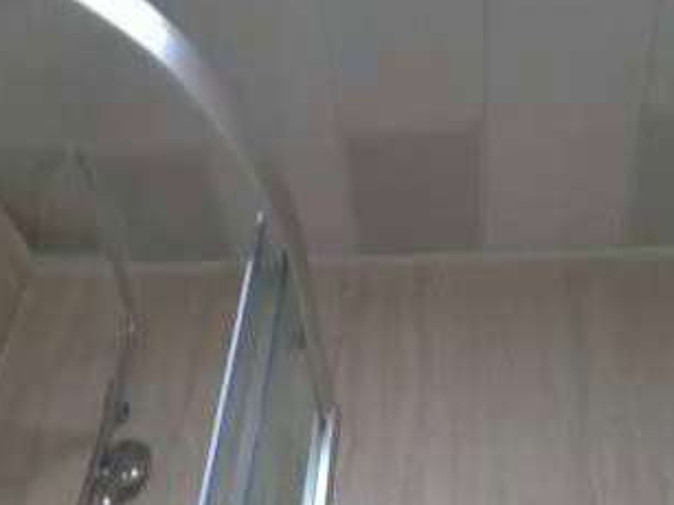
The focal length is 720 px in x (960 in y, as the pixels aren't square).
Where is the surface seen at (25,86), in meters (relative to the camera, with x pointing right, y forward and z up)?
(-0.671, 1.545, 0.264)

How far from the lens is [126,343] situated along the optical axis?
1.685 meters

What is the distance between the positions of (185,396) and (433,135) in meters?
0.690

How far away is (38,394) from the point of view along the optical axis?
5.367ft

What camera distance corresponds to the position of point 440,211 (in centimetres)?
163.0

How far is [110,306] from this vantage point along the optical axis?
69.45 inches

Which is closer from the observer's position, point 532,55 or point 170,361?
point 532,55

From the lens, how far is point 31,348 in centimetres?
171.8

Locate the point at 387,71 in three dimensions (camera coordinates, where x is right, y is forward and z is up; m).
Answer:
(0.098, 1.463, 0.266)

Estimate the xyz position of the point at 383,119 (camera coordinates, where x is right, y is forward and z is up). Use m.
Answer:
(0.093, 1.522, 0.203)

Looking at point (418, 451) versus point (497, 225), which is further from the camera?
point (497, 225)

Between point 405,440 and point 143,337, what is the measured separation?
66.8 centimetres

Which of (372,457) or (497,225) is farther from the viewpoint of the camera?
(497,225)

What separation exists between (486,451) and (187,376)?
67.7cm

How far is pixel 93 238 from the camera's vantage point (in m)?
1.441

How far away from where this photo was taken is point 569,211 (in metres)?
1.589

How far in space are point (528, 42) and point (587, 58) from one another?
0.115 meters

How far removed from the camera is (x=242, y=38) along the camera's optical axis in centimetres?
146.1

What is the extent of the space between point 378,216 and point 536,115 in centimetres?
38.5

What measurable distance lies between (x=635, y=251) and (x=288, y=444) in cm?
84.4

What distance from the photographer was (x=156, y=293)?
1766mm
